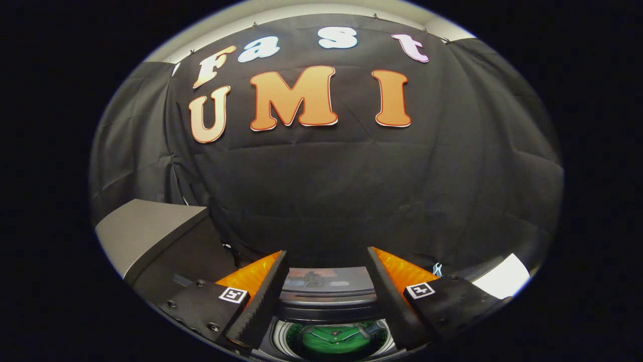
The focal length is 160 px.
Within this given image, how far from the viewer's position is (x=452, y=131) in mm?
573

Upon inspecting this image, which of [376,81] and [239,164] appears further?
[239,164]

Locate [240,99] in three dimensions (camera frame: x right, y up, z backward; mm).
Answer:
(-402, 452, -576)

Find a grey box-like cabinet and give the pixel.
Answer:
[145, 229]

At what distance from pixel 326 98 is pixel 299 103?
0.117 meters

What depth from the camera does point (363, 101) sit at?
0.579 meters

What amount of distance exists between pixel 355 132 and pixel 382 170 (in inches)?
8.74

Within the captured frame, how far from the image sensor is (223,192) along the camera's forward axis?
0.777m

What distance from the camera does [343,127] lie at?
0.627 meters

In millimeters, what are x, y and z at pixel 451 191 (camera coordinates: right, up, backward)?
(675, -45, -673)

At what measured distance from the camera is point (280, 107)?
23.50 inches

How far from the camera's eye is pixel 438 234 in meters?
0.781

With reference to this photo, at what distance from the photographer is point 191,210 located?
0.210 m

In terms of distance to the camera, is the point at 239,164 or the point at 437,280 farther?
the point at 239,164

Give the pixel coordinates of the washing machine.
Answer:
(329, 296)

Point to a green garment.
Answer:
(334, 339)

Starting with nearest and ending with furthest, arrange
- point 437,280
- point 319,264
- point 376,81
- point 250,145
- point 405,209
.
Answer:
point 437,280, point 376,81, point 250,145, point 405,209, point 319,264

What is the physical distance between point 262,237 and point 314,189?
1.609 feet

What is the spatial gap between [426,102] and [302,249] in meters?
1.116

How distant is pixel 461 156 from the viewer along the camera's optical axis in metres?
0.605
